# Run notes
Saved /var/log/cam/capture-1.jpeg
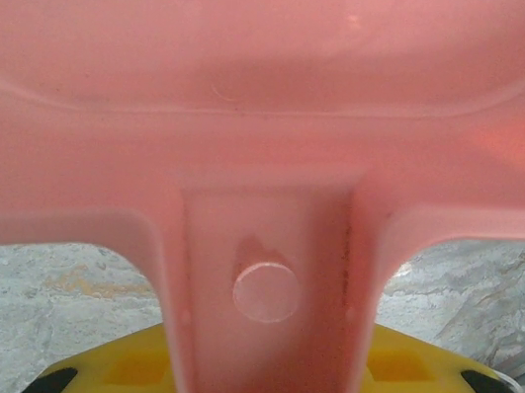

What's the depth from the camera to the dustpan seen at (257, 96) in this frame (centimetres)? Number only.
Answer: 6.7
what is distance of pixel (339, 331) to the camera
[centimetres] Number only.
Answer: 5.5
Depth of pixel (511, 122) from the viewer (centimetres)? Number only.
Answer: 6.2
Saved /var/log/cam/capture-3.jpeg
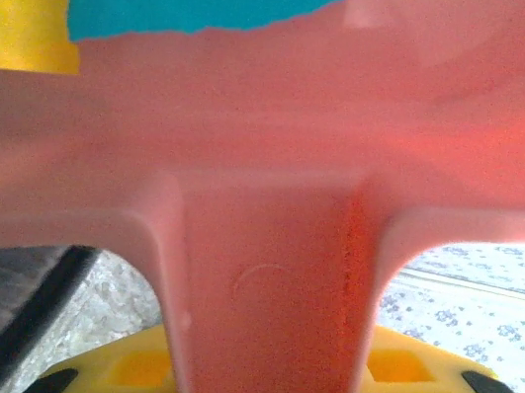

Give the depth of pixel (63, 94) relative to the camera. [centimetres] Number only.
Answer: 6.6
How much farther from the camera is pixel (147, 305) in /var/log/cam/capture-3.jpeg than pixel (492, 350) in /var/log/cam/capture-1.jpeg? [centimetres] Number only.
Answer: 42.3
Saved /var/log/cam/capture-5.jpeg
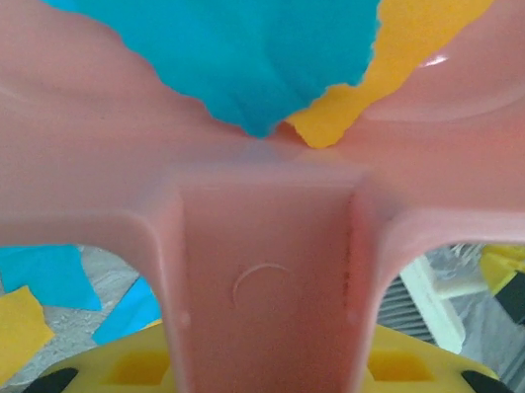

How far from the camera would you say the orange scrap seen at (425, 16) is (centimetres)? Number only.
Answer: 5.6
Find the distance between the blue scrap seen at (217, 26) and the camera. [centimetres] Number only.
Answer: 6.1
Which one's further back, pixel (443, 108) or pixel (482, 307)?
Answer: pixel (482, 307)
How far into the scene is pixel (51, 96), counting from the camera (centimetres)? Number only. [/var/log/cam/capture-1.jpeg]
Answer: 6.5
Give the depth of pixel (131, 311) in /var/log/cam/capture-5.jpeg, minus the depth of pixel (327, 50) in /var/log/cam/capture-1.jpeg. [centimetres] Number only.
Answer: 31.3
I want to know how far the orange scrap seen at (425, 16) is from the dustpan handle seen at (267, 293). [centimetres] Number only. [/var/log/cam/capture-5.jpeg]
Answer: 4.7
